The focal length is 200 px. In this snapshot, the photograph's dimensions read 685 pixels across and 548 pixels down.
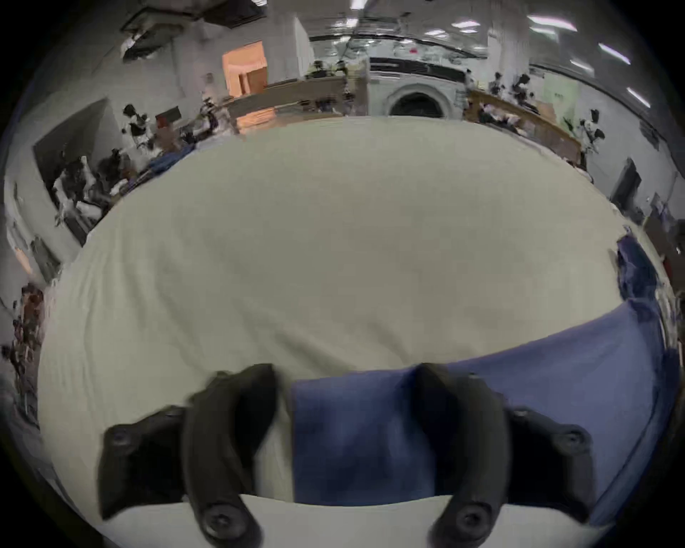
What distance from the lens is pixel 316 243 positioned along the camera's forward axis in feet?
0.525

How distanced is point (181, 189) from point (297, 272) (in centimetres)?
34.9

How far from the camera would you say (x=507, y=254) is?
142mm

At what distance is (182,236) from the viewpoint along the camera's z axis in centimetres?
18.7

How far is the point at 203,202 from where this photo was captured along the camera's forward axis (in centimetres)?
23.2

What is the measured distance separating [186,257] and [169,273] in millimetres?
24

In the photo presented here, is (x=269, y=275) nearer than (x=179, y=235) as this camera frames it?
Yes

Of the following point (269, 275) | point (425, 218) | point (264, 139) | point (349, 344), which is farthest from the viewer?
point (264, 139)

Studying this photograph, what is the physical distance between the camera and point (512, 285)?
124 millimetres

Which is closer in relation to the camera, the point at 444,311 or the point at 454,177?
the point at 444,311

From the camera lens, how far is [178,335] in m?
0.115

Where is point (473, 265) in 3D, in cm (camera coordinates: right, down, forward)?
(10.2, -0.7, 13.8)

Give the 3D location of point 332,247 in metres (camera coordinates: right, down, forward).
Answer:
(-0.008, -0.022, 0.157)

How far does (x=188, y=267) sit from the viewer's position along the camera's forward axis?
15.6 centimetres

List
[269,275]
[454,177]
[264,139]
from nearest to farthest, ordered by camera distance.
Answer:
[269,275] → [454,177] → [264,139]

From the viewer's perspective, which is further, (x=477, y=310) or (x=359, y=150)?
(x=359, y=150)

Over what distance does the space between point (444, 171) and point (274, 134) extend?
0.458 meters

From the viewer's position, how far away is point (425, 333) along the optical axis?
0.111 metres

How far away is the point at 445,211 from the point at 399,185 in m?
0.062

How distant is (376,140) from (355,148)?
0.067 metres

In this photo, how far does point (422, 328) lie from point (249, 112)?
1459mm

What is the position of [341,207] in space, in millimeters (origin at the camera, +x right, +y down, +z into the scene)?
(-1, -65, 189)

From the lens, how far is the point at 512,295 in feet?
0.389
